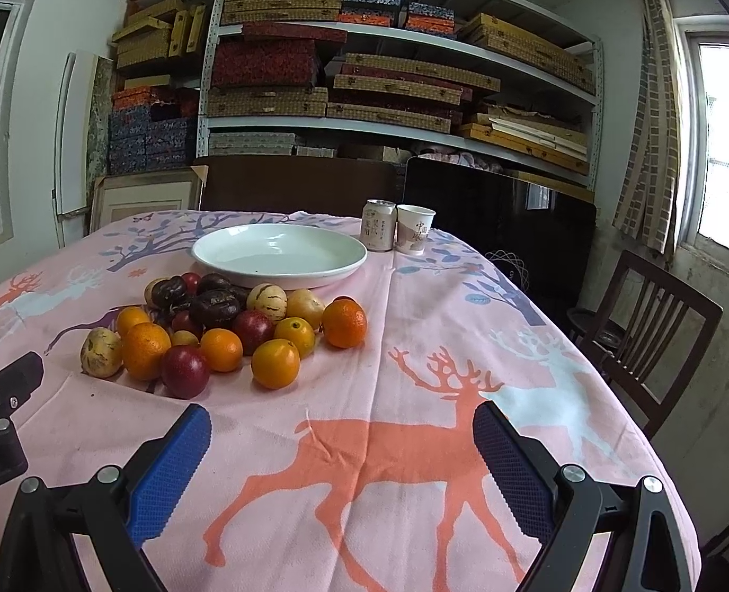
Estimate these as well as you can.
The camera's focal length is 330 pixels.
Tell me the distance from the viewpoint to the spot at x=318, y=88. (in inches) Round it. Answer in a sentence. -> The z-distance from the camera to the spot at x=318, y=88 is 46 in.
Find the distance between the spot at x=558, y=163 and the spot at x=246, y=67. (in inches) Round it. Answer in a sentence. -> The Euclidean distance from the spot at x=558, y=163 to the spot at x=246, y=67 measures 57 in.
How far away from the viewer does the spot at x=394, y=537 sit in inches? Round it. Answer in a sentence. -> The spot at x=394, y=537 sits 5 in from the camera.
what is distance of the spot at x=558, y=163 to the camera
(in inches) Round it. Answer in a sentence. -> The scene depth at the spot at x=558, y=163 is 50 in.
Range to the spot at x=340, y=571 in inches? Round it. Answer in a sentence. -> The camera sees the spot at x=340, y=571 at a depth of 4 in.
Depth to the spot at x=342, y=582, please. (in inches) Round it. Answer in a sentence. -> The distance from the camera to the spot at x=342, y=582 is 4 in.
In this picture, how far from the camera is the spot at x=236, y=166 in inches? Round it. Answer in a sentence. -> The camera is separated from the spot at x=236, y=166 by 50 in.
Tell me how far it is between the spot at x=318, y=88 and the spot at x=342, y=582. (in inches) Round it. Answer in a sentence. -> The 3D distance between the spot at x=318, y=88 and the spot at x=342, y=582 comes to 58 in.
